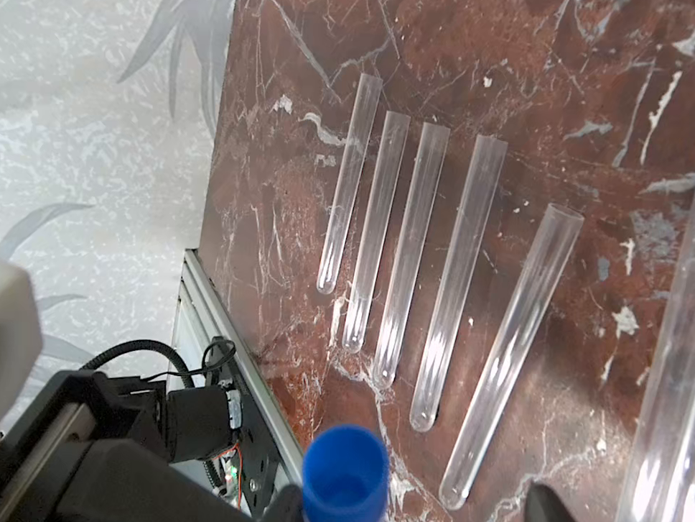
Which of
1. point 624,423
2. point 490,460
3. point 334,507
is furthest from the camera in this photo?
point 490,460

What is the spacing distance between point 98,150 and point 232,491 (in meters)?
0.432

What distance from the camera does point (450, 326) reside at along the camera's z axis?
255 millimetres

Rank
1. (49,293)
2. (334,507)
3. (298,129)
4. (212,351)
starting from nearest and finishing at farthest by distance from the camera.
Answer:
(334,507) → (298,129) → (212,351) → (49,293)

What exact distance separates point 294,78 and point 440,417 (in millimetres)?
310

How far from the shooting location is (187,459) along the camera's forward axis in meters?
0.489

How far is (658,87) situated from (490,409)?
14.9 centimetres

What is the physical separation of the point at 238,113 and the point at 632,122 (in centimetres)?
48.0

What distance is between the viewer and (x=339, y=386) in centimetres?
35.6

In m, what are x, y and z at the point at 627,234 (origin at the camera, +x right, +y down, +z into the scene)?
(0.106, -0.009, 0.171)

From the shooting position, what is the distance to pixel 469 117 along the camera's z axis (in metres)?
0.246

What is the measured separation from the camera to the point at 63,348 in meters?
0.753

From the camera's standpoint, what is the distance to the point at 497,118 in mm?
228

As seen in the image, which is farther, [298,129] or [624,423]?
[298,129]

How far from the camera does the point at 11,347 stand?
93mm

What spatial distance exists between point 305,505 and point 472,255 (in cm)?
17.1

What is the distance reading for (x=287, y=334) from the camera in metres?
0.440

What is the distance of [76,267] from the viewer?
2.349ft

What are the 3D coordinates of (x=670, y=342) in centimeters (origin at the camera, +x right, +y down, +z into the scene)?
(11.0, 2.6, 15.4)

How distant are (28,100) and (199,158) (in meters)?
0.198

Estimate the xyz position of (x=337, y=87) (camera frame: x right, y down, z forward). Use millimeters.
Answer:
(-6, -126, 372)

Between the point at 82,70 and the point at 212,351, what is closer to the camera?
the point at 212,351

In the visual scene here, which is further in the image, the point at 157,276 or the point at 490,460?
the point at 157,276
